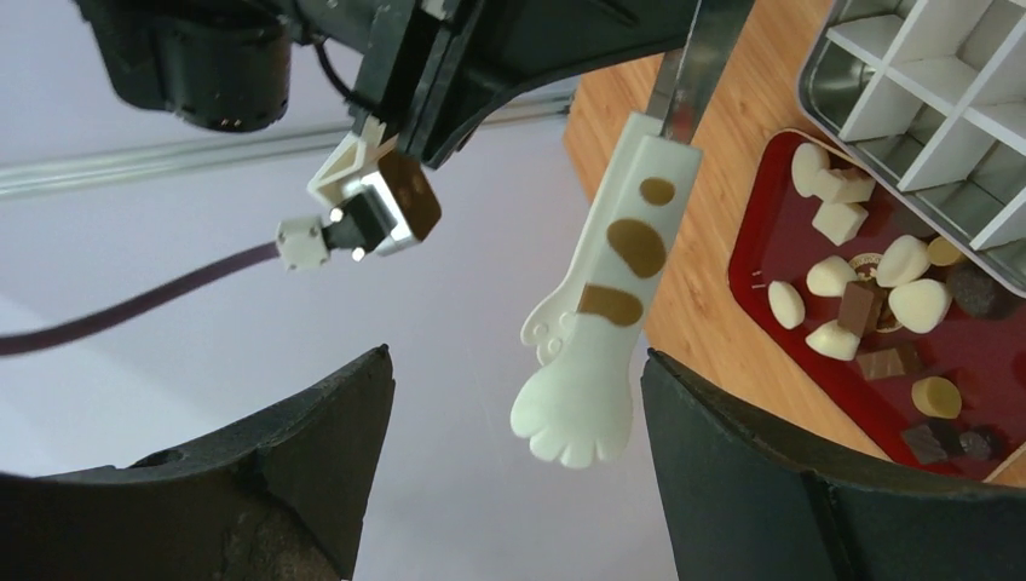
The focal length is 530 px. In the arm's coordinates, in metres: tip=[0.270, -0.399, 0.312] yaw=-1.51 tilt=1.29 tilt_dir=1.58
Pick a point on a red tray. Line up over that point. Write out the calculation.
Red tray: at (974, 350)
Where the gripper would land: right of the image
Offset right in the image ~ -0.012 m
Offset up in the image ~ -0.119 m
Image right, in the arm's axes = (cos(yaw), sin(yaw)) = (cos(-1.51), sin(-1.51)) = (0.061, -0.998)
Image up, in the arm's axes = (-sin(yaw), cos(yaw)) = (0.998, 0.061)
Move = offset right * image right + offset up * image up = -0.012 * (0.061, -0.998) + (-0.119) * (0.998, 0.061) = (-0.119, 0.005) m
Goal = tip + move = (0.270, -0.399) + (-0.119, 0.005) = (0.151, -0.394) m
Distance to move = sqrt((-0.119)**2 + 0.005**2) = 0.119 m
Lined up before the move (within 0.02 m)? 0.119 >= 0.02, so no
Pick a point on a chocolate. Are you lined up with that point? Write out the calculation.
Chocolate: at (864, 297)
Where the gripper would land: right of the image
Offset right in the image ~ -0.073 m
Offset up in the image ~ -0.134 m
Image right, in the arm's axes = (cos(yaw), sin(yaw)) = (cos(-1.51), sin(-1.51)) = (0.061, -0.998)
Image up, in the arm's axes = (-sin(yaw), cos(yaw)) = (0.998, 0.061)
Move = offset right * image right + offset up * image up = -0.073 * (0.061, -0.998) + (-0.134) * (0.998, 0.061) = (-0.138, 0.065) m
Goal = tip + move = (0.270, -0.399) + (-0.138, 0.065) = (0.132, -0.334) m
Distance to move = sqrt((-0.138)**2 + 0.065**2) = 0.153 m
Lined up (within 0.02 m)? 0.153 >= 0.02, so no
